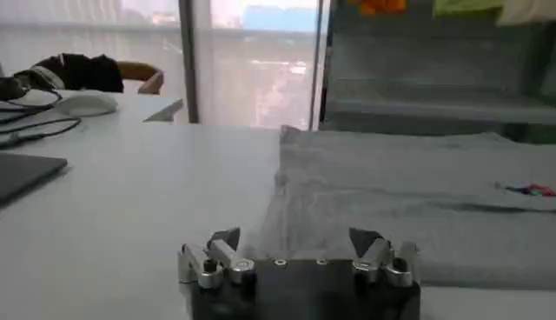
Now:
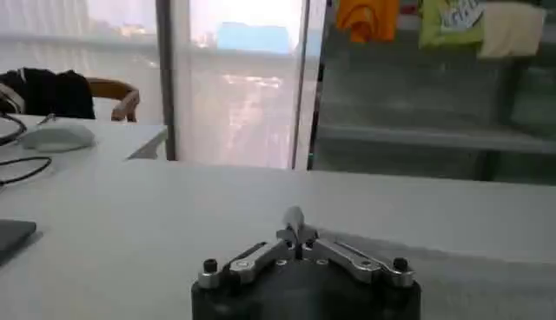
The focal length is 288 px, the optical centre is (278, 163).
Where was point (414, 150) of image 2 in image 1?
[433, 126]
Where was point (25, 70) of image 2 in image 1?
[64, 56]
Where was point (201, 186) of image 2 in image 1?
[203, 140]
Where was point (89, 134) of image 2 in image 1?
[114, 101]
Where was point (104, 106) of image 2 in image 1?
[131, 86]
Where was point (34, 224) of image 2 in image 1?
[65, 160]
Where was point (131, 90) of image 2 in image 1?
[155, 72]
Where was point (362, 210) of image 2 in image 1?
[342, 159]
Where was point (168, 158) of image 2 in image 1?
hidden
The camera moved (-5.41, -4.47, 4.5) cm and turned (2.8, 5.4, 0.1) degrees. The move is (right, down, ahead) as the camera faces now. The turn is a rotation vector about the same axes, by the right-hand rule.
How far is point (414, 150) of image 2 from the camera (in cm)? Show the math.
Match in image 1: (433, 126)
Lens distortion: small
With the camera's turn undone = (433, 126) rotated by (-2.8, -5.4, -0.1) degrees = (399, 141)
Shift in x = 399 - 414 = -15 px
Pixels from centre = 399 - 278 = 121 px
Depth = (focal length * move right - pixels from centre * move ahead) / shift = (288 * (-5.41) - 121 * 4.5) / (-15) = (-1558.08 - 544.5) / (-15) = -2102.58 / (-15) = 140.2 cm
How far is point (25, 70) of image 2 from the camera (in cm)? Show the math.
Match in image 1: (64, 56)
Lens distortion: small
With the camera's turn undone = (64, 56) rotated by (-2.8, -5.4, -0.1) degrees = (23, 64)
Shift in y = 64 - 70 = -6 px, too small to triangulate
Depth by eye ≈ 123.6 cm
